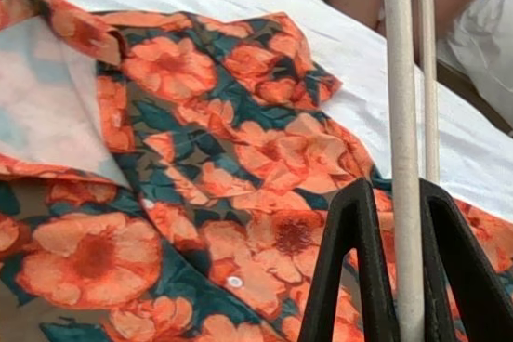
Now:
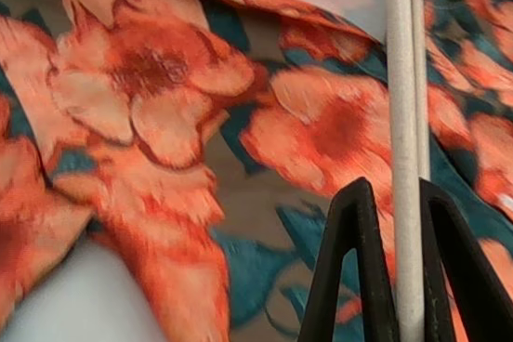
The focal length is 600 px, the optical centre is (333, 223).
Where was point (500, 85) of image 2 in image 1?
[232, 193]
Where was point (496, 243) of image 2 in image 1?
[219, 315]
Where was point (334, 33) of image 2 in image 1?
[88, 184]
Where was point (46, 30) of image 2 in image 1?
out of view
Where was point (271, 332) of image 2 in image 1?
out of view
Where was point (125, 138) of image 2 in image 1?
out of view
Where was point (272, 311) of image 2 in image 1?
out of view
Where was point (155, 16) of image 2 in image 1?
out of view
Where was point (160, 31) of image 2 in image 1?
out of view
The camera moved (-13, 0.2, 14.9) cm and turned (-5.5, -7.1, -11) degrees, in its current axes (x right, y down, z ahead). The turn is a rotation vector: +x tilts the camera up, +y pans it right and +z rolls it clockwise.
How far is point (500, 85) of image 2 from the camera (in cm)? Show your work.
In image 1: (232, 193)
Lens distortion: small
Without the rotation = (232, 193) rotated by (5.5, 7.1, 11) degrees = (319, 124)
Shift in x = 319 - 500 = -181 px
Pixels from centre = 319 - 333 = -14 px
Depth = (focal length · move right - pixels from centre · move ahead) / shift = (600 · (-13) - (-14) · 14.9) / (-181) = (-7800 - (-208.6)) / (-181) = -7591.4 / (-181) = 41.9 cm
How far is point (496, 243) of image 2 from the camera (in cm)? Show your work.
In image 1: (219, 315)
Lens distortion: small
Without the rotation = (219, 315) rotated by (5.5, 7.1, 11) degrees = (285, 240)
Shift in x = 285 - 496 = -211 px
Pixels from centre = 285 - 333 = -48 px
Depth = (focal length · move right - pixels from centre · move ahead) / shift = (600 · (-13) - (-48) · 14.9) / (-211) = (-7800 - (-715.2)) / (-211) = -7084.8 / (-211) = 33.6 cm
